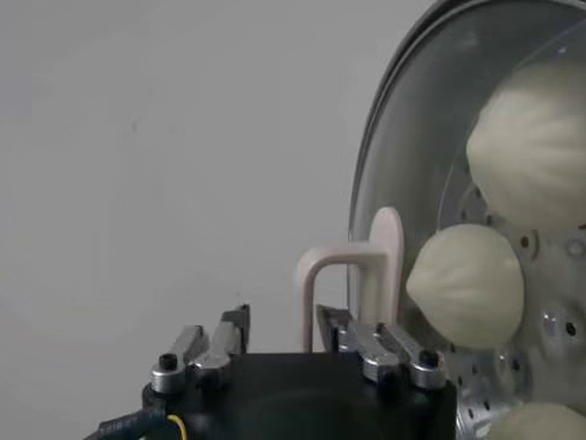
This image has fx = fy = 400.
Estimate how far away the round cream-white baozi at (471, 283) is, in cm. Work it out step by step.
Actual size ~ 7.5 cm
Edges: (445, 337), (497, 232)
Size in the image = sqrt((497 - 445)**2 + (337 - 232)**2) = 117 px
Distance = focal length * actual size / size in the image = 400 * 7.5 / 117 = 25.6 cm
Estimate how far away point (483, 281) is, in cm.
22.9
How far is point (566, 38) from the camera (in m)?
0.181
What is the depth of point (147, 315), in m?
0.547
